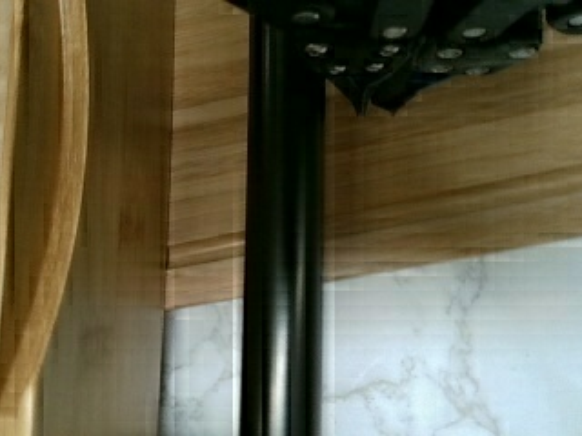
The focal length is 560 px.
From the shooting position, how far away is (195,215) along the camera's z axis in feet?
0.716

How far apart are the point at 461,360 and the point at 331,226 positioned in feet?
0.230

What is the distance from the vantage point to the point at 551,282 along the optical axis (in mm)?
217

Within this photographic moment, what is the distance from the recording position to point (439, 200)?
0.708 feet

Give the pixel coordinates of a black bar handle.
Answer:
(282, 273)

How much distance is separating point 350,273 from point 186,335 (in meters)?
0.070

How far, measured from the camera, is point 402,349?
21.9 cm

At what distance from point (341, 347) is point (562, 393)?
8.2 cm

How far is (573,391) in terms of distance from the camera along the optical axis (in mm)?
213

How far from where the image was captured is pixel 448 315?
0.219 m

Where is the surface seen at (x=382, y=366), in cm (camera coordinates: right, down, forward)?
(3.5, 5.7, 21.9)

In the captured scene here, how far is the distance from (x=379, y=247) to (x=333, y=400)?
0.202ft

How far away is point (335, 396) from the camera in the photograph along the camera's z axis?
0.219 meters

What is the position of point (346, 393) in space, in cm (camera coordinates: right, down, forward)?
(2.1, 6.8, 21.9)

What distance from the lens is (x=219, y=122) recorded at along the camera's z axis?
0.221 meters
